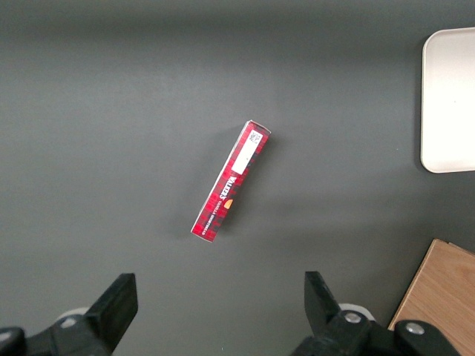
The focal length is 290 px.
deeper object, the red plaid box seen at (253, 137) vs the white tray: The white tray
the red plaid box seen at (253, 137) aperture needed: 39mm
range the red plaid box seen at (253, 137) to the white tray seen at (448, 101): 391mm
